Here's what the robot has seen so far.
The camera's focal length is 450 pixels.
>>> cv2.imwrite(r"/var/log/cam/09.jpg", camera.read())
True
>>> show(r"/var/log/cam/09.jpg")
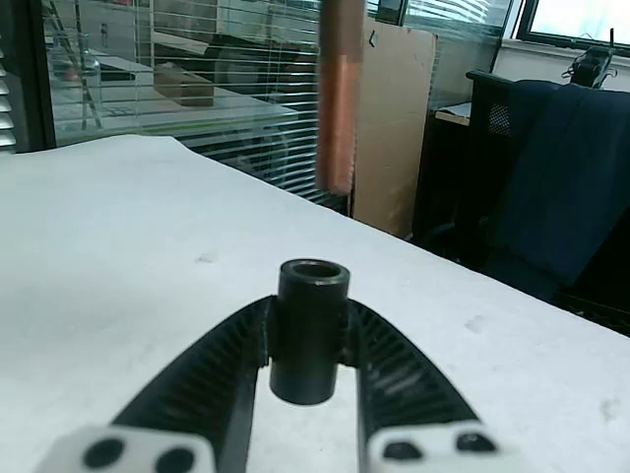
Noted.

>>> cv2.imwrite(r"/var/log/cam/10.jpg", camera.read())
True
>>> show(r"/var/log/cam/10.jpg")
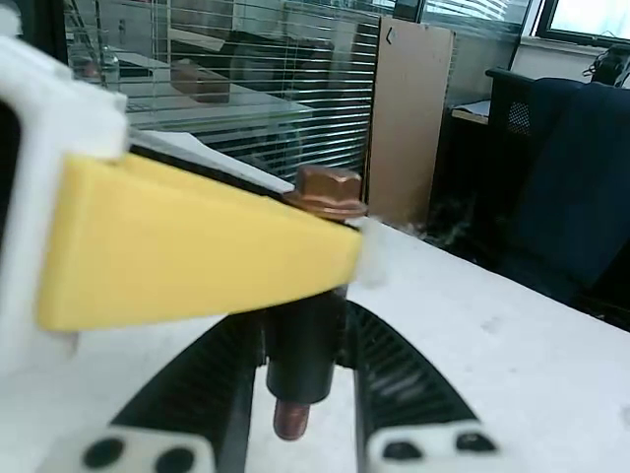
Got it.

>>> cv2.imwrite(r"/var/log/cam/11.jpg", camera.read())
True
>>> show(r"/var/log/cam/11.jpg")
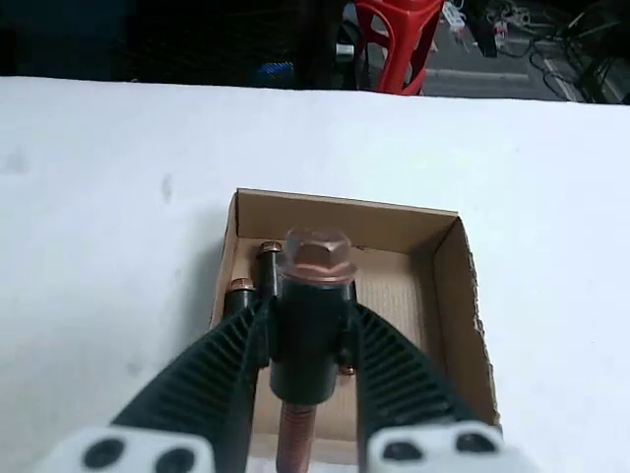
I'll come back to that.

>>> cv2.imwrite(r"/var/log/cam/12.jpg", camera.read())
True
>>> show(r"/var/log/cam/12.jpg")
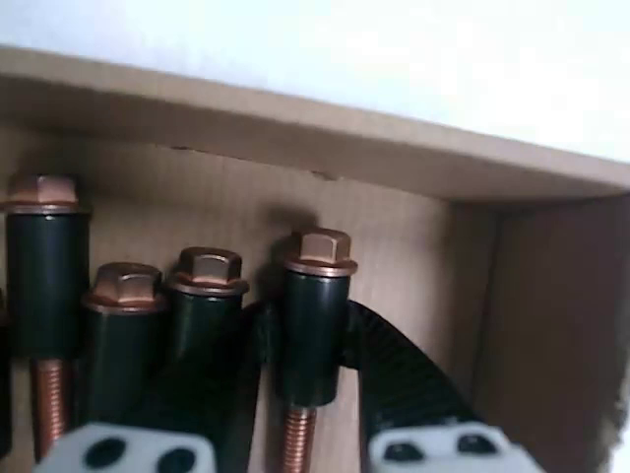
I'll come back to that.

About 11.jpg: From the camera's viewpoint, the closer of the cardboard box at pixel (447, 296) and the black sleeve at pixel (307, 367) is the black sleeve.
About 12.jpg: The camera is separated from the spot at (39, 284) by 10.6 cm.
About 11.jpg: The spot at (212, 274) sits 30.6 cm from the camera.
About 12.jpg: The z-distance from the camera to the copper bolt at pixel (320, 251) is 11.0 cm.
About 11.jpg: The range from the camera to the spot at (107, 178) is 33.7 cm.
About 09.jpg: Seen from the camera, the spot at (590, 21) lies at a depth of 185.0 cm.
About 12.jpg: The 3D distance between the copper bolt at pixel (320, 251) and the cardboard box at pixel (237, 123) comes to 3.9 cm.
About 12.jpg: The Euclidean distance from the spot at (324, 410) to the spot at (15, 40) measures 13.5 cm.
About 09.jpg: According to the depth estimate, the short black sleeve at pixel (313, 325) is 12.9 cm from the camera.
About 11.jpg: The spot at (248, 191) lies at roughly 28.5 cm from the camera.
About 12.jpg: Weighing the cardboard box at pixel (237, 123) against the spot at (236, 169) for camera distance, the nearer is the cardboard box at pixel (237, 123).
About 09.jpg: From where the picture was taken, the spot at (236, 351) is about 10.9 cm away.
